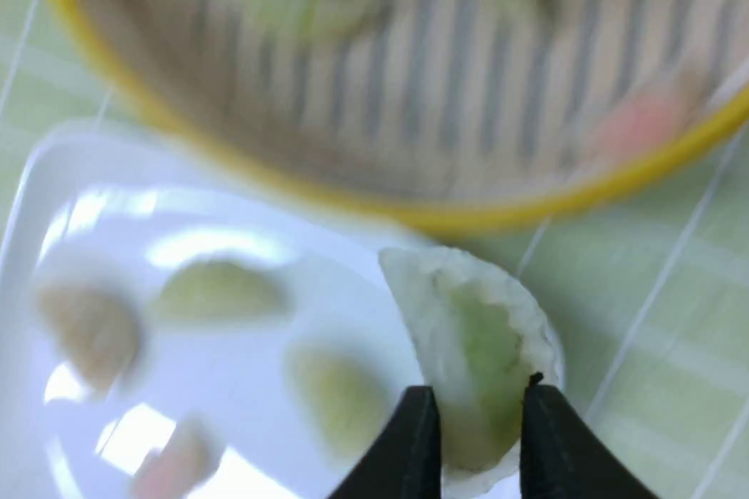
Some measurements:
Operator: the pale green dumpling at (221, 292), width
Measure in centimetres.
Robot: 2.5 cm
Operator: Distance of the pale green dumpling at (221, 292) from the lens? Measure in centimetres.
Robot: 25.1 cm
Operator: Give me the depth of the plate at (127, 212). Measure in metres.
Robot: 0.256 m
